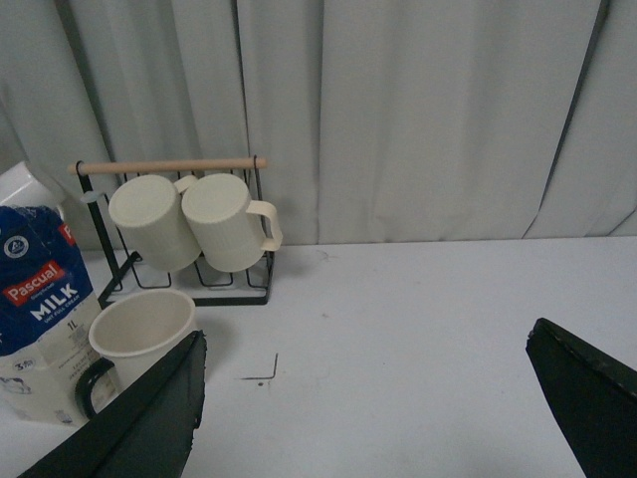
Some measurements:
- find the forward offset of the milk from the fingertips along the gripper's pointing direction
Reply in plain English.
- 0.163 m forward.
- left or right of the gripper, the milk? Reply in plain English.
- Left for the milk.
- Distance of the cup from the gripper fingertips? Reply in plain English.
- About 0.382 m.
